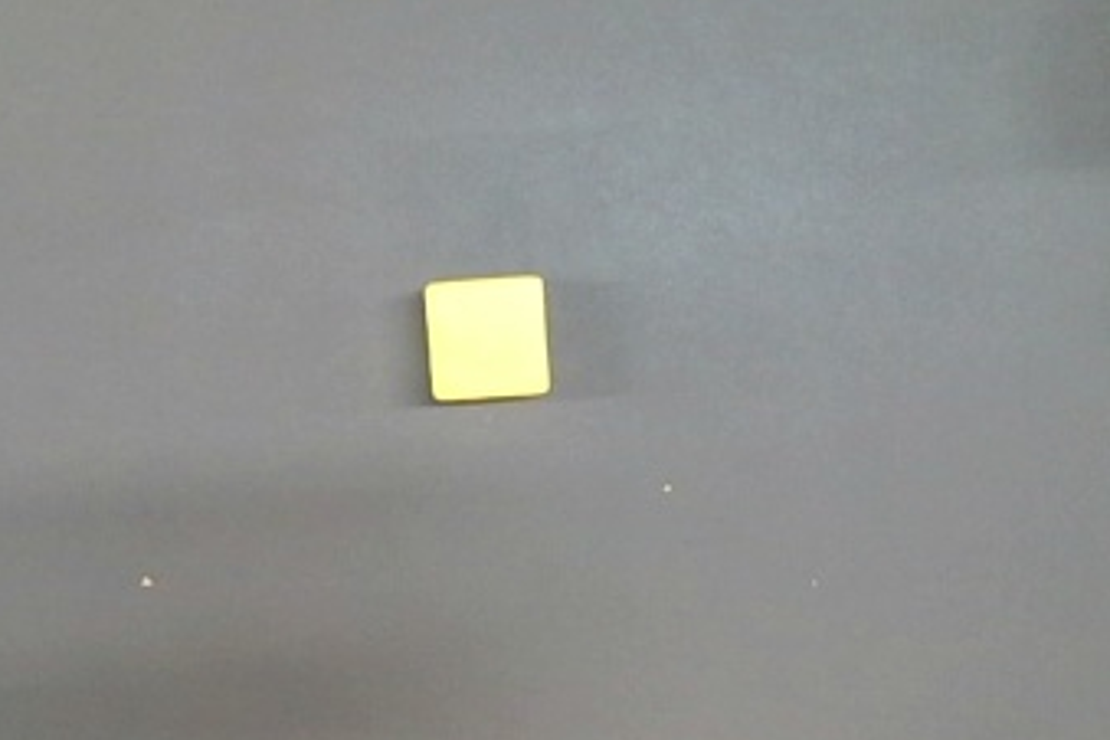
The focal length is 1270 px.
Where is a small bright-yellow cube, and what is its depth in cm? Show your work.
Location: (489, 351)
Edges: (484, 280), (491, 398)
Size in the image = sqrt((491 - 484)^2 + (398 - 280)^2) = 118 px
True size: about 4.9 cm
Depth = focal length * true size / size in the image = 1270 * 4.9 / 118 = 52.7 cm
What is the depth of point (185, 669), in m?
0.606
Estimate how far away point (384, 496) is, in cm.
59.0
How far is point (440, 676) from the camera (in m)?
0.602
